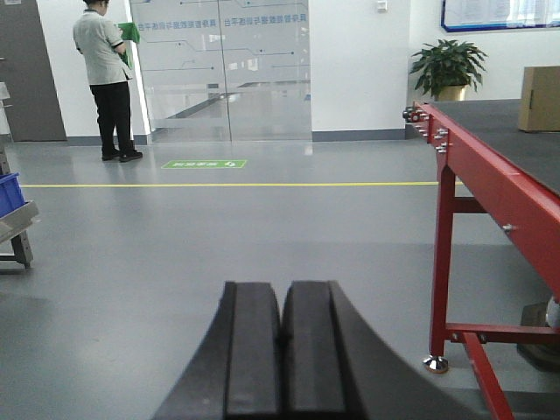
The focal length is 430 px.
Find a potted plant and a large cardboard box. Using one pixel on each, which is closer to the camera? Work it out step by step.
Potted plant: pixel (450, 66), depth ≈ 392.6 cm
Large cardboard box: pixel (539, 111), depth ≈ 108.7 cm
Compare the depths: 108.7 < 392.6
Closer: large cardboard box
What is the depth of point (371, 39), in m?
4.09
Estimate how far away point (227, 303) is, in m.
0.10
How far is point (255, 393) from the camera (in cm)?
7.8
